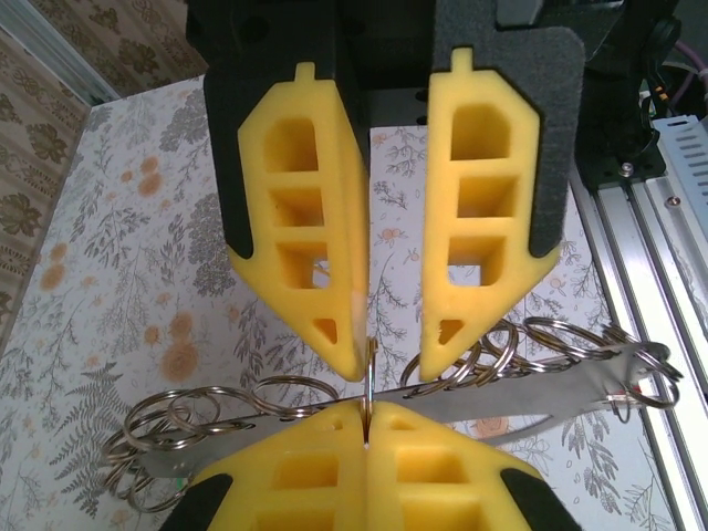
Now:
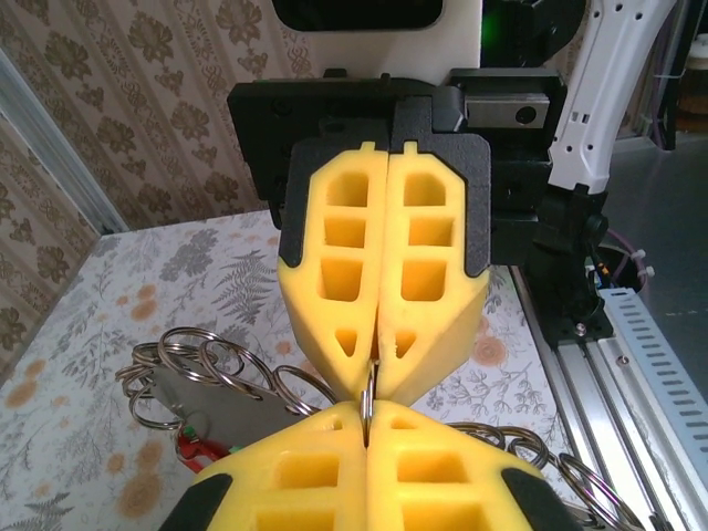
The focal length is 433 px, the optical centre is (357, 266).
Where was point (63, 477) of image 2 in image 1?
[108, 349]
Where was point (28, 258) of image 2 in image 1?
[19, 139]
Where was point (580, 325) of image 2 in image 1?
[626, 165]
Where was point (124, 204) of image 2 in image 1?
[106, 67]
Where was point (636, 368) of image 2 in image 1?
[688, 210]
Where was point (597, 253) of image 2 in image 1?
[660, 73]
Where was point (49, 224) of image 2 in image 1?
[30, 98]
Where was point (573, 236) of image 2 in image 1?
[632, 52]
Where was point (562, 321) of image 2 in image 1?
[605, 161]
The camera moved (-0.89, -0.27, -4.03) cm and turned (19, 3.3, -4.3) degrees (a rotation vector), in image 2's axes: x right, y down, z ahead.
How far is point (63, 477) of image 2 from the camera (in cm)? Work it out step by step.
Match in image 1: (108, 349)
Lens distortion: small
Corrected for the turn = (108, 349) rotated by (-19, -3.3, 4.3) degrees = (26, 497)
Shift in x = 26 - 63 = -37 px
Pixels from centre = 26 - 357 = -331 px
Depth = (focal length * move right - pixels from centre * move ahead) / shift = (433 * (-0.89) - (-331) * (-4.03)) / (-37) = (-385.37 - 1333.93) / (-37) = -1719.3 / (-37) = 46.5 cm
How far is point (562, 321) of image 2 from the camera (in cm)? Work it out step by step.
Match in image 1: (605, 161)
Lens distortion: small
Corrected for the turn = (605, 161) rotated by (-19, -3.3, 4.3) degrees = (570, 325)
Shift in x = 570 - 562 = 8 px, too small to triangulate
Depth: about 48.5 cm
